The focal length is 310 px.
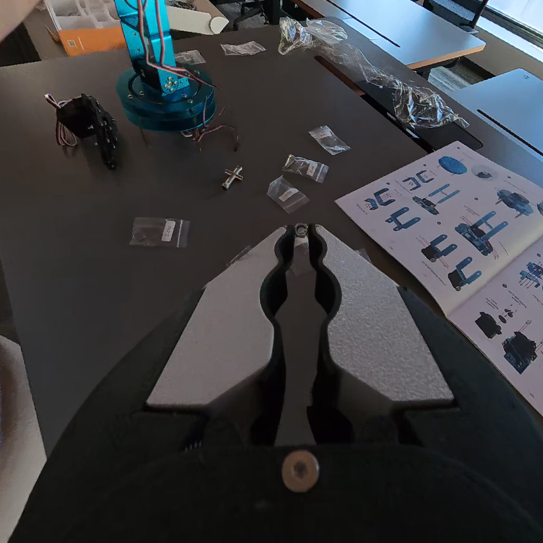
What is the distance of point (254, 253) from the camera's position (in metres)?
0.114

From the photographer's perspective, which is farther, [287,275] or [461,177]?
[461,177]

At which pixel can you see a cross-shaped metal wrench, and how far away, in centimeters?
(233,177), 42.7 centimeters

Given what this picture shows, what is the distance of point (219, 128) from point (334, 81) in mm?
265

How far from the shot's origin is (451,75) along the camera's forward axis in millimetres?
2657

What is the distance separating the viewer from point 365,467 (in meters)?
0.051

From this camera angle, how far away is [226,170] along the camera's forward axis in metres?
0.431

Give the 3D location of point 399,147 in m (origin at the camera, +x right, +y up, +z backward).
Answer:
(0.214, 0.208, -0.481)

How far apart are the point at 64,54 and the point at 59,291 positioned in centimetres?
132.4

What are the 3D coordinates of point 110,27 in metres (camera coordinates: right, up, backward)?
(-0.600, 0.940, -1.209)

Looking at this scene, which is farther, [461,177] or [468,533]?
[461,177]

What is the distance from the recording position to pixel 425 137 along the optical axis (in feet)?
1.635

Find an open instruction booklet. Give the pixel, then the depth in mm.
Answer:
[516, 285], 352 mm

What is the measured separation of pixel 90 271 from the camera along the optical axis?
358mm

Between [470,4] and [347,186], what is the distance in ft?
8.208

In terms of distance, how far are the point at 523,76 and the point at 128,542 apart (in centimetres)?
218.9

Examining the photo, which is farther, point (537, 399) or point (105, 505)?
point (537, 399)

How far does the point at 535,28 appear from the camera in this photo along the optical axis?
2389 millimetres

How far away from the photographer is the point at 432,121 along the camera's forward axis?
0.515 metres
